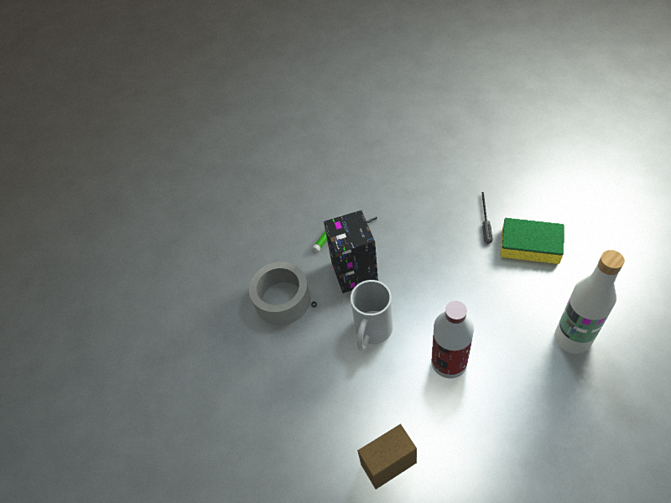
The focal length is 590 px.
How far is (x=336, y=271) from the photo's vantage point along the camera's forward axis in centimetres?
104.5

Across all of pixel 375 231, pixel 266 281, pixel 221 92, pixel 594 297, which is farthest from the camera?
pixel 221 92

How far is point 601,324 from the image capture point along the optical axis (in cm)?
88.0

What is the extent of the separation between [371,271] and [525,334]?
27.9 centimetres

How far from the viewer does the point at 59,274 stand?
115.8cm

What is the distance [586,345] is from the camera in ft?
3.067

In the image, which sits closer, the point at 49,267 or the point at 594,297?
the point at 594,297

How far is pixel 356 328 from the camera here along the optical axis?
39.24 inches

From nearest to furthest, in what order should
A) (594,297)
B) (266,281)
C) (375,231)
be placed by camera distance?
1. (594,297)
2. (266,281)
3. (375,231)

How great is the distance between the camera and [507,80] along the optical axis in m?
1.349

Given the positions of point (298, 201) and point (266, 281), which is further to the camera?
point (298, 201)

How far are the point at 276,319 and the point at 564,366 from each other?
482 mm

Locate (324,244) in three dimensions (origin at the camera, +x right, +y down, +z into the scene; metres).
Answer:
(-0.022, -0.014, 1.128)

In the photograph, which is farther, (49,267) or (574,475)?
(49,267)

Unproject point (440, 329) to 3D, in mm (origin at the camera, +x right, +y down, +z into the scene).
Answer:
(153, 113, 857)

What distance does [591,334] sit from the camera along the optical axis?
0.900 m

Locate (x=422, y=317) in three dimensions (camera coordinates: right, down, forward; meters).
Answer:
(0.151, 0.114, 1.023)

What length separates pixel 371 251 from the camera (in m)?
0.989

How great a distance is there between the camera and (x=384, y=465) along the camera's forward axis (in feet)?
2.666

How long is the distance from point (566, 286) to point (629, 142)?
0.386 meters

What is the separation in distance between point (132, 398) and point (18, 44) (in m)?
1.180

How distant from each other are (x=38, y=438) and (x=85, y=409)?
8.4 cm

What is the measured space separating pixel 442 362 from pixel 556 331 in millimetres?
207
